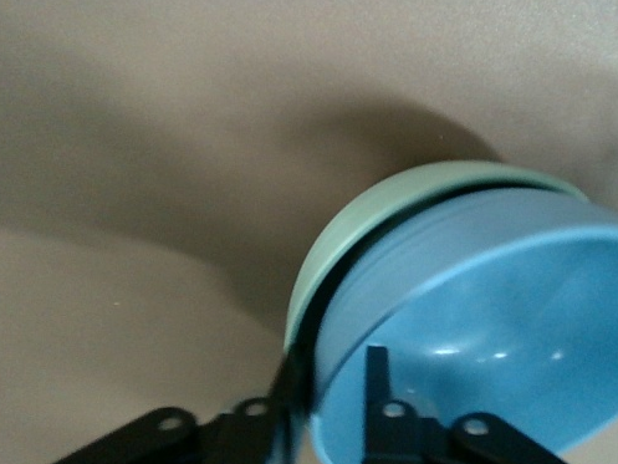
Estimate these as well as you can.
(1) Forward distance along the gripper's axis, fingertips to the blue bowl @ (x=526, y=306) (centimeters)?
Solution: Roughly 4.4 centimeters.
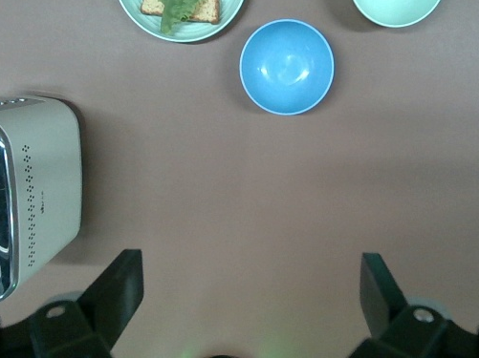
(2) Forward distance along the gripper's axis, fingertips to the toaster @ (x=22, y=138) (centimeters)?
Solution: Roughly 29.5 centimeters.
